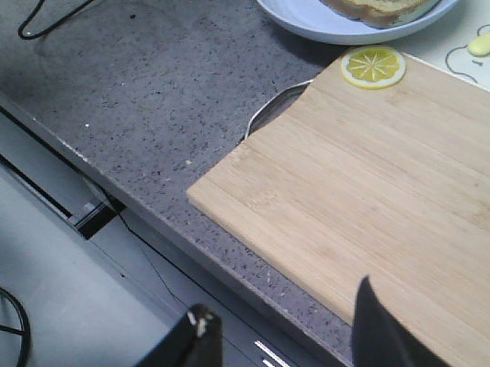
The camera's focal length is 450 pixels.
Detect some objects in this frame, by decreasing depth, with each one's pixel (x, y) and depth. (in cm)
1. blue plate: [312, 19], 47.1 cm
2. lemon slice: [374, 66], 41.3 cm

